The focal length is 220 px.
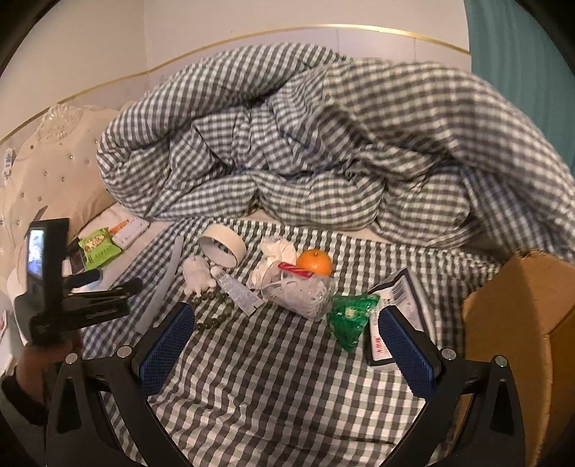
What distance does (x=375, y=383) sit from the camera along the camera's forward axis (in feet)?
0.69

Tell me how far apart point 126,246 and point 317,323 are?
0.48 metres

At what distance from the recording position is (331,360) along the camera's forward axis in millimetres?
242

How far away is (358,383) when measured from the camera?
214mm

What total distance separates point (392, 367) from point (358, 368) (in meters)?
0.04

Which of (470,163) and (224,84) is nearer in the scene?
(470,163)

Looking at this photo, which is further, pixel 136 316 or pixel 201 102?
pixel 201 102

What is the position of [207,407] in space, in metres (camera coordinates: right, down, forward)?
(-0.097, 0.200, 0.200)

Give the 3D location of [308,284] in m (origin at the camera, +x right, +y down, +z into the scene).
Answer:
(0.027, 0.056, 0.284)

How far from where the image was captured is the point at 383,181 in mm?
366

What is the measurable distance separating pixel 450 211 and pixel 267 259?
32.0 centimetres

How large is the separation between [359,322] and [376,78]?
336 millimetres

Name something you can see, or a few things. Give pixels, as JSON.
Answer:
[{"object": "black-and-white pouch", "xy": [403, 307]}]

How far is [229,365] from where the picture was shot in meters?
0.24

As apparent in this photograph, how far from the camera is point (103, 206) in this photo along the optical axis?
1.997ft

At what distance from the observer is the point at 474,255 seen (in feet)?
1.03

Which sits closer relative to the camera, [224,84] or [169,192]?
[224,84]

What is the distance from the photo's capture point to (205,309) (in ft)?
1.03
